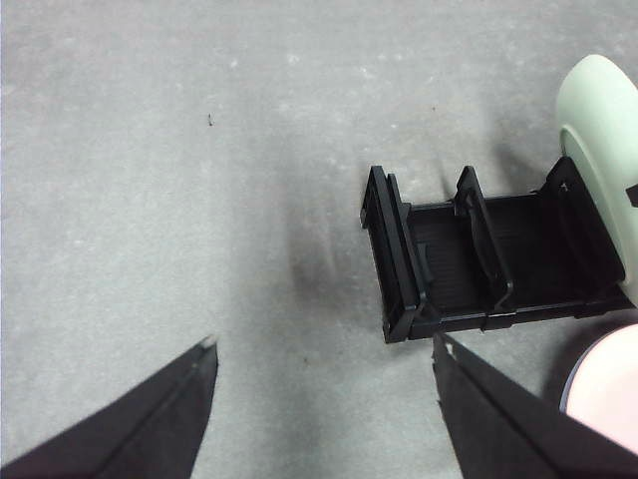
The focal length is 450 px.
| lens-to-green plate @ <598, 131> distance (inches) | 10.8 |
| farther of pixel <225, 278> and pixel <595, 23> | pixel <595, 23> |
| depth to pixel <272, 315> (inches) | 14.7 |
| camera range to the rack @ <449, 259> (inches) | 15.7 |
| the pink plate @ <608, 390> depth (from camera) (inches) | 13.7 |
